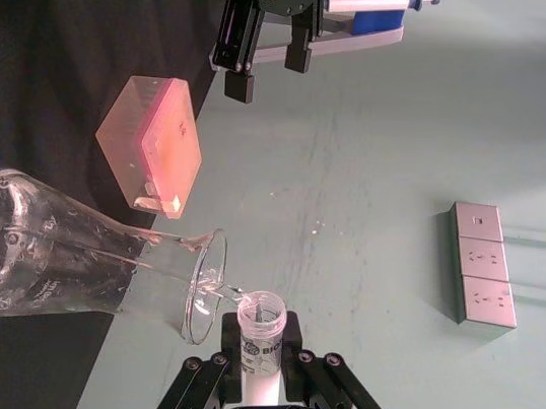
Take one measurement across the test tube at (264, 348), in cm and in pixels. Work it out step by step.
Physical span ~ 1.5 cm
Edges: (242, 348), (281, 348)
Span in the image = 281 - 242 = 39 px
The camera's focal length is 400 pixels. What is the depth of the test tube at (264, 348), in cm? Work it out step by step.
Distance = focal length * physical span / span in the image = 400 * 1.5 / 39 = 15.4 cm
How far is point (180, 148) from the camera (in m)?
0.38
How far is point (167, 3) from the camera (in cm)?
41.5
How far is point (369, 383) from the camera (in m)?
0.68
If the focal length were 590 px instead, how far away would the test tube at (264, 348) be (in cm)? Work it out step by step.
Distance = focal length * physical span / span in the image = 590 * 1.5 / 39 = 22.7 cm
